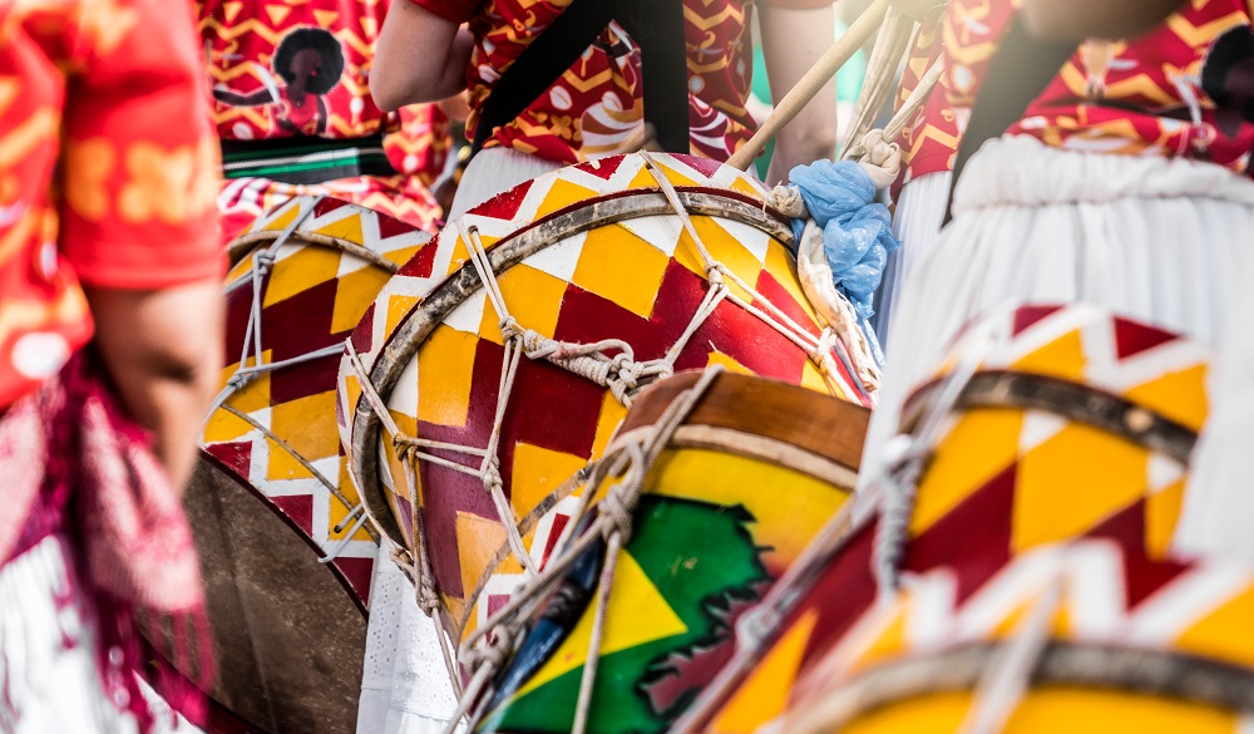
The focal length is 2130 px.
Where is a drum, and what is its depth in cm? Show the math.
Pixel: (562, 354)
Edge pixels: (366, 501), (761, 200)
Apparent span = sqrt((761 - 366)^2 + (501 - 200)^2) = 497 px
Real span: about 48.5 cm
Depth = focal length * real span / apparent span = 2130 * 48.5 / 497 = 207.9 cm
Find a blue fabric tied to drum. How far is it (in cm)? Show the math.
Pixel: (849, 231)
Edge pixels: (824, 161), (882, 364)
Apparent span = sqrt((882 - 824)^2 + (364 - 161)^2) = 211 px
Real span: about 21.6 cm
Depth = focal length * real span / apparent span = 2130 * 21.6 / 211 = 218.0 cm
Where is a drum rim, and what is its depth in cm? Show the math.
Pixel: (499, 265)
Edge pixels: (349, 446), (725, 190)
Apparent span = sqrt((725 - 349)^2 + (446 - 190)^2) = 455 px
Real span: about 45.0 cm
Depth = focal length * real span / apparent span = 2130 * 45.0 / 455 = 210.7 cm
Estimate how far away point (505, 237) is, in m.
2.086
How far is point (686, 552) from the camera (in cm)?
165.3
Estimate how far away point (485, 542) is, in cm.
205.9
